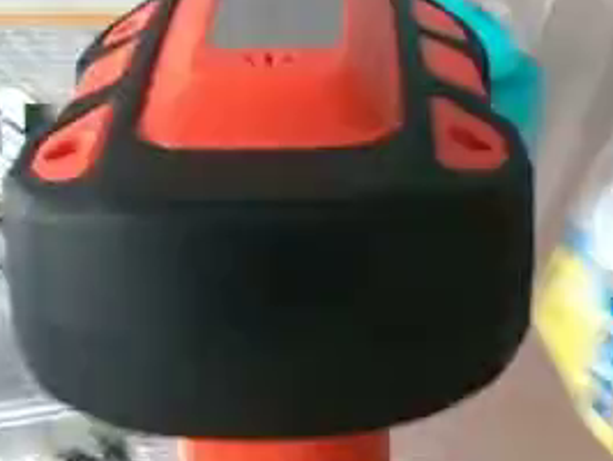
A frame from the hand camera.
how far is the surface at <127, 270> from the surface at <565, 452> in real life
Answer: 406 millimeters or so.
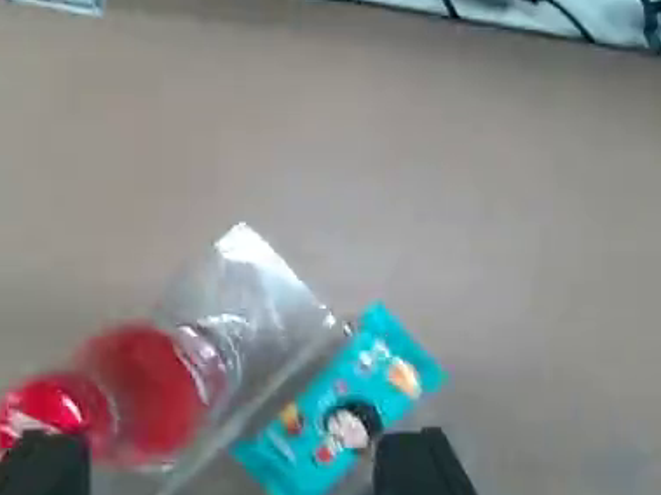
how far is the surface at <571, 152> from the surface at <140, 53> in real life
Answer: 340 millimeters or so.
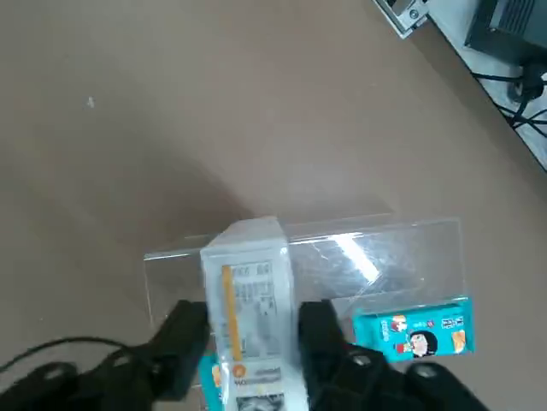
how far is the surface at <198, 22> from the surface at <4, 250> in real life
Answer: 388 millimeters or so.
